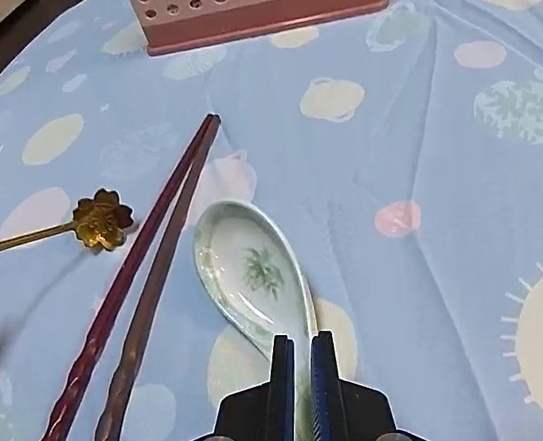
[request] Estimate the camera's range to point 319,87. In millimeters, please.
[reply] 264 mm
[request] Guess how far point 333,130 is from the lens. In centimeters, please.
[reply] 23.5 cm
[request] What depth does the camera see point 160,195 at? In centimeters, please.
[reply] 23.8 cm
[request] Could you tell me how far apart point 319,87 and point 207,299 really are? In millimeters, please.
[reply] 139 mm
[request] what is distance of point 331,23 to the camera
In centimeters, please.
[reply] 31.7 cm
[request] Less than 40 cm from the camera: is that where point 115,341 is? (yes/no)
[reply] yes
